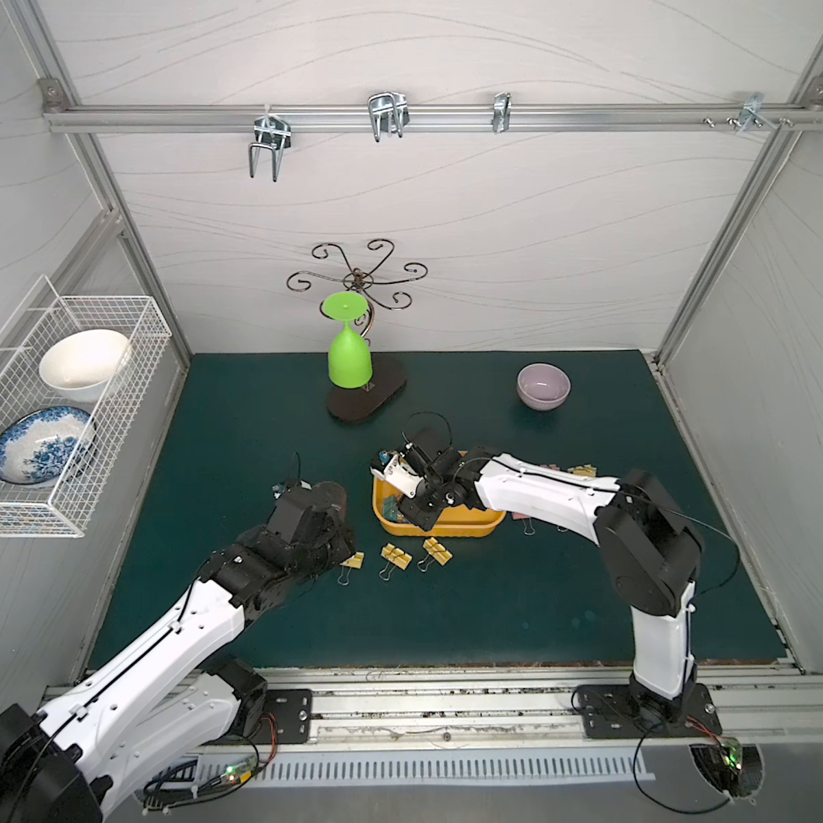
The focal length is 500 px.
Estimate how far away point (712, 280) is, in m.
1.081
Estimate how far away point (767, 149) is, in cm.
89.0
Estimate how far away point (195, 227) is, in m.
0.993
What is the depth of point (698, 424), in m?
1.170
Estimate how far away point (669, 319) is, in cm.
121.3
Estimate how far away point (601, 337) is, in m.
1.238
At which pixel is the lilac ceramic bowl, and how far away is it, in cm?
(542, 387), 114.6 cm
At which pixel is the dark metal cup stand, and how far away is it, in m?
(330, 273), 0.939 m
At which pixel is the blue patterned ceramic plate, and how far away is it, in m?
(46, 439), 0.666 m
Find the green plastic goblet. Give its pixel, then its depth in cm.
(350, 359), 91.4 cm
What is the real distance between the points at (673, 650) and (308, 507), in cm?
45.9
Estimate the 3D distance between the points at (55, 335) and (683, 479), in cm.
116.9
